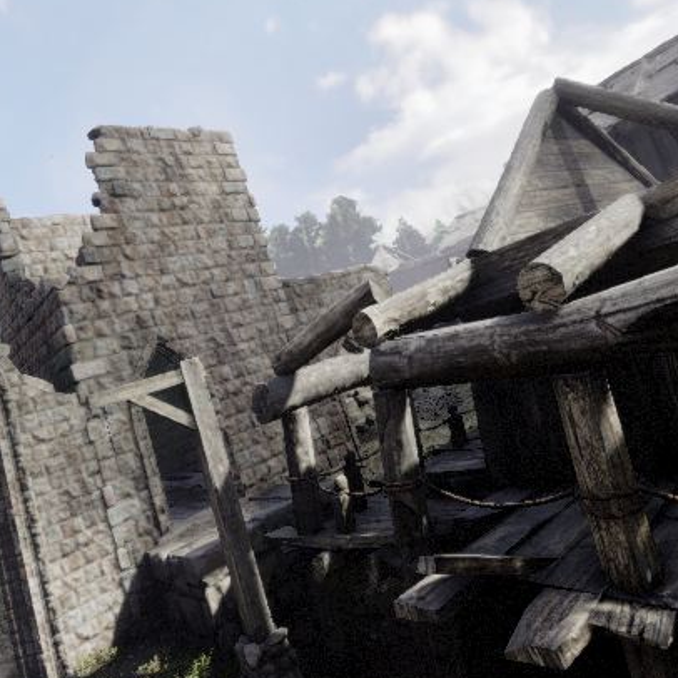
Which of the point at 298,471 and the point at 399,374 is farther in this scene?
the point at 298,471

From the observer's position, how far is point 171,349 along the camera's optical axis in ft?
40.3

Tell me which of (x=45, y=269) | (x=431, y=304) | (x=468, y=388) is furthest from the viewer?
(x=468, y=388)

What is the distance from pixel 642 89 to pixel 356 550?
19085mm

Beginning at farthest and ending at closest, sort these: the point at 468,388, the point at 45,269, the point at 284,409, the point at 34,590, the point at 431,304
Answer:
1. the point at 468,388
2. the point at 45,269
3. the point at 34,590
4. the point at 284,409
5. the point at 431,304

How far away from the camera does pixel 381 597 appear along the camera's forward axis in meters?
10.0

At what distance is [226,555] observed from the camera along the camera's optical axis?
721cm

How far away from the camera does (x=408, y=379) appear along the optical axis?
5.95 m

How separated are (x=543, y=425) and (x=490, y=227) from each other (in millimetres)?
2959

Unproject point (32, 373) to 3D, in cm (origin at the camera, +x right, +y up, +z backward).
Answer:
(-787, -87, -1312)

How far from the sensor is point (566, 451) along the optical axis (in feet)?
23.9

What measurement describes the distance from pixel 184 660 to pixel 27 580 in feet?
10.3

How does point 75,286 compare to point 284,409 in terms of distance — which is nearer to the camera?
point 284,409

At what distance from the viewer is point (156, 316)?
1221 centimetres

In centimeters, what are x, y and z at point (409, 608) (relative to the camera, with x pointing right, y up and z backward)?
(60, -238, -525)

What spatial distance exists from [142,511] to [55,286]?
16.5ft

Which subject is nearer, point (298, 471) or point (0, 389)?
point (298, 471)

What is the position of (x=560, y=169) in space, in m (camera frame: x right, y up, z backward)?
(4.27, 3.35, -10.63)

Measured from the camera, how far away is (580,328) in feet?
14.6

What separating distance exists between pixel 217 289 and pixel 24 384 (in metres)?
5.04

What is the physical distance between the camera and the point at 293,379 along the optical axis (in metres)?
8.13

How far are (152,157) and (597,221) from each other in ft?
37.0

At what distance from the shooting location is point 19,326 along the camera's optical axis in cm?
1337
